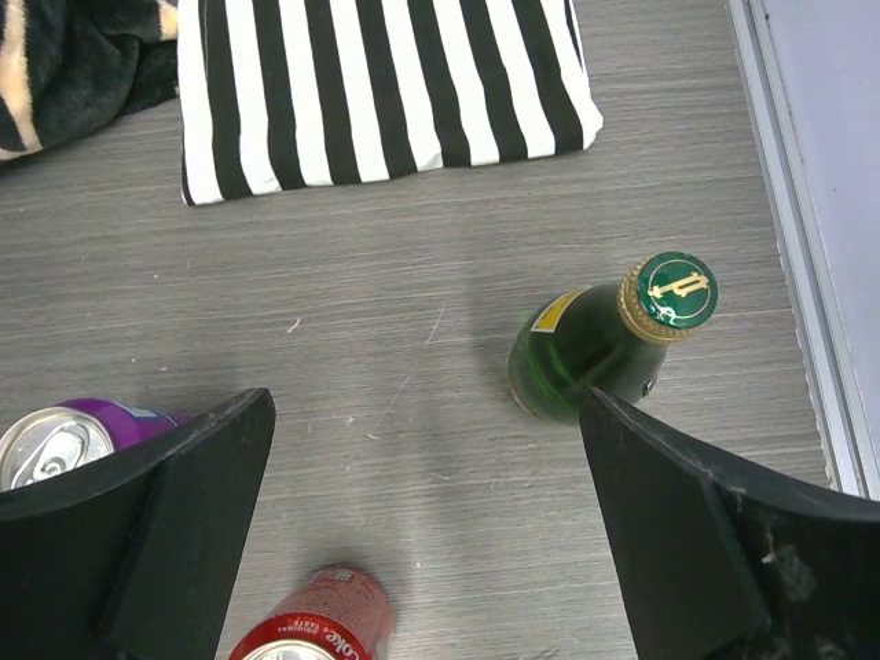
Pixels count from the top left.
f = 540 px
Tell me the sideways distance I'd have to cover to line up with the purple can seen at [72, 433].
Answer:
Measured sideways from the fingers, the position of the purple can seen at [72, 433] is 15.0 centimeters left.
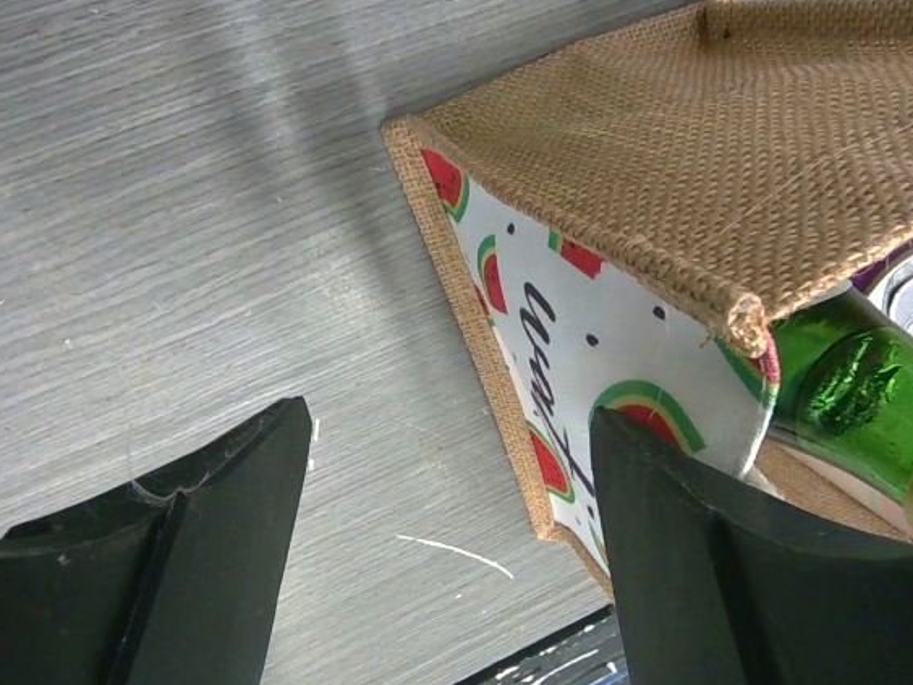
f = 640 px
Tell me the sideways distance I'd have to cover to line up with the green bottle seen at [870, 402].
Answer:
Measured sideways from the fingers, the position of the green bottle seen at [870, 402] is 7.5 centimeters right.
